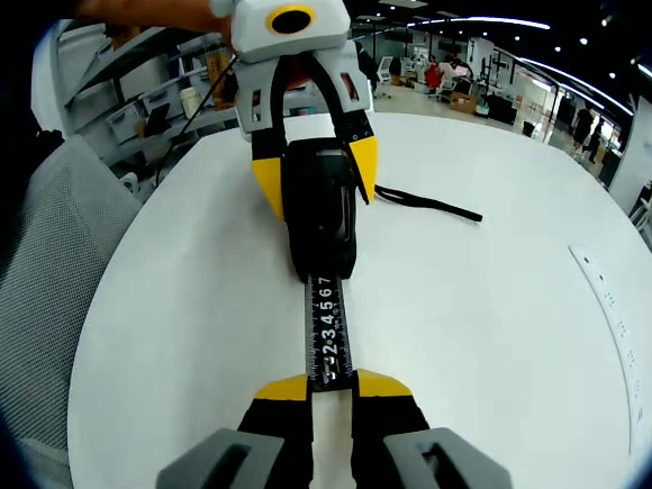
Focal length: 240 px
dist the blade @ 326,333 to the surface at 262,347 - 4.4 cm
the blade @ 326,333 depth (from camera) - 13.0 cm
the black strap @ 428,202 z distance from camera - 21.9 cm
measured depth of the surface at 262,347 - 13.7 cm
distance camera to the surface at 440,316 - 14.2 cm
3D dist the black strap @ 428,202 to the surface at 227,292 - 20.1 cm
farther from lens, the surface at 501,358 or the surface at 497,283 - the surface at 497,283
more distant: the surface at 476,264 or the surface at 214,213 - the surface at 214,213
